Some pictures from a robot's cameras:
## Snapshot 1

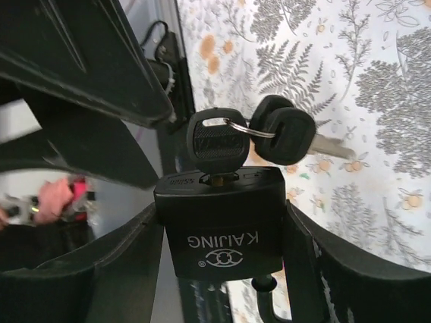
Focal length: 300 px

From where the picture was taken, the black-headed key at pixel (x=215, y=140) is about twelve centimetres away.
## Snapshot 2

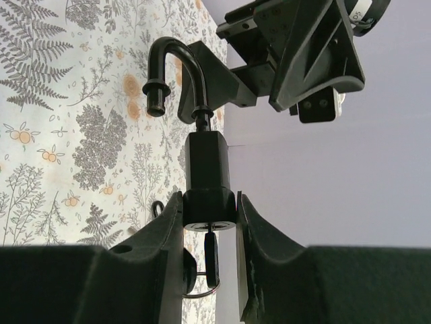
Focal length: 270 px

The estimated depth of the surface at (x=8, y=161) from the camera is twenty-seven centimetres.
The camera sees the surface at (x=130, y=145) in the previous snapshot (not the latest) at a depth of twenty-two centimetres.
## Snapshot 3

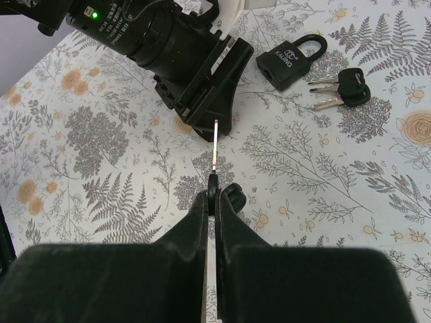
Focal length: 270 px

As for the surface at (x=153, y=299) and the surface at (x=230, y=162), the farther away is the surface at (x=230, y=162).
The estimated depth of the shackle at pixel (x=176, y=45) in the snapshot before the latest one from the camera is fourteen centimetres.
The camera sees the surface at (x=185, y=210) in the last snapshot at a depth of thirty-four centimetres.
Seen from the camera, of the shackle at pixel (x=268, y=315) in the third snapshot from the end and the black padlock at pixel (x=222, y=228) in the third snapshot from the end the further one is the shackle.
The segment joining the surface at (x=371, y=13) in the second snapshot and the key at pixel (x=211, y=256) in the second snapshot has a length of twenty-seven centimetres.
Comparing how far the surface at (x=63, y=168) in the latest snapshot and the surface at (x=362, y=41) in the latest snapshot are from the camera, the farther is the surface at (x=63, y=168) in the latest snapshot.
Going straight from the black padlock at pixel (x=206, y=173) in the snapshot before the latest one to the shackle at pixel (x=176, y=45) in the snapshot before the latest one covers seven centimetres.
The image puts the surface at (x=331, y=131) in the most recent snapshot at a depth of thirty-one centimetres.
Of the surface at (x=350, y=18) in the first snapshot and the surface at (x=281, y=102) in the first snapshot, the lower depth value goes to the surface at (x=281, y=102) in the first snapshot.
